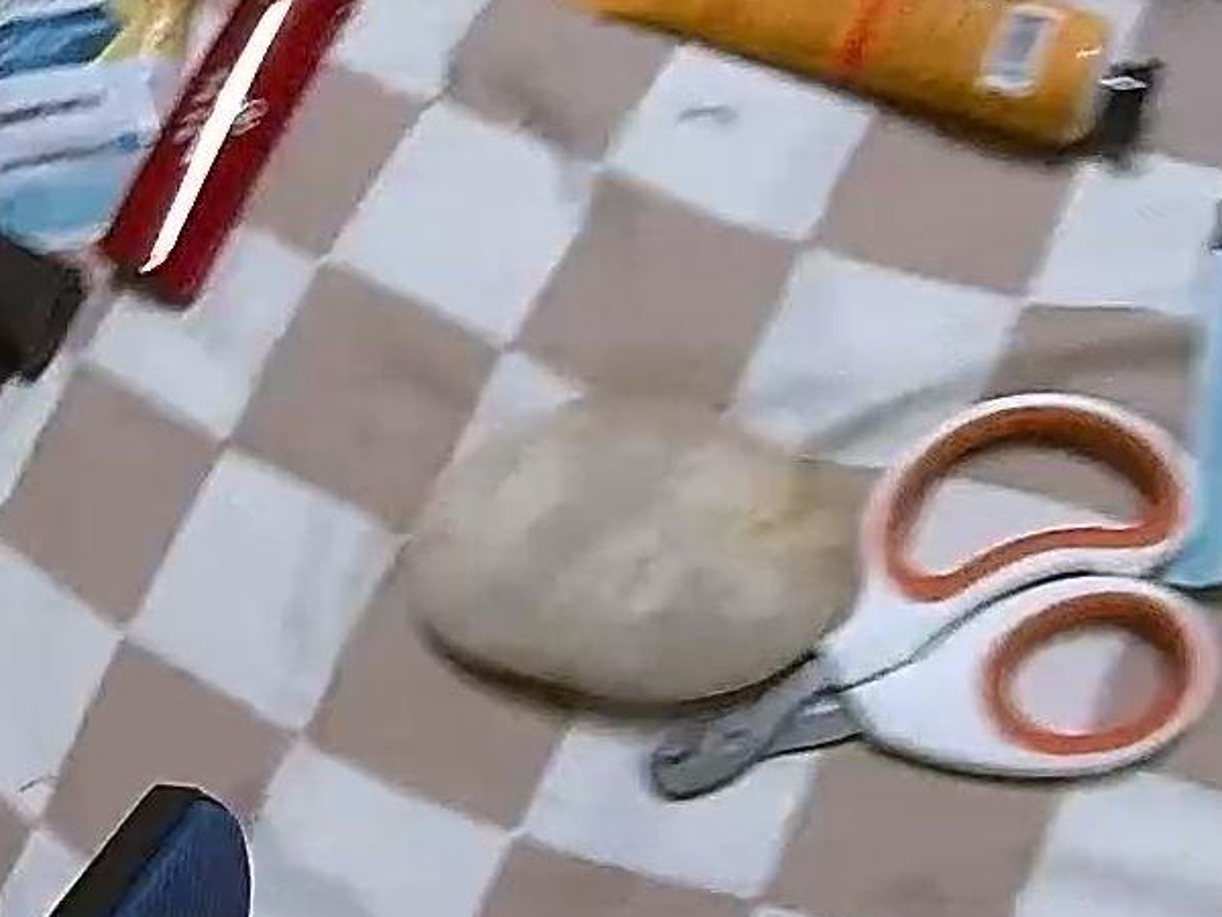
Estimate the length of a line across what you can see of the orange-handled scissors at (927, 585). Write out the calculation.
True span ~ 5.1 cm
Edge pixels: (919, 444), (937, 762)
Apparent span = sqrt((937 - 919)**2 + (762 - 444)**2) = 319 px
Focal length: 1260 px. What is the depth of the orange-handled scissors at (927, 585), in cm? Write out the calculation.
Distance = focal length * true span / apparent span = 1260 * 5.1 / 319 = 20.1 cm
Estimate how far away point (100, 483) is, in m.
0.205
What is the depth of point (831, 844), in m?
0.191
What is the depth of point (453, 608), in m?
0.189
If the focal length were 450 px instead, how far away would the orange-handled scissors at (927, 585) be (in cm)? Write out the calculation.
Distance = focal length * true span / apparent span = 450 * 5.1 / 319 = 7.2 cm
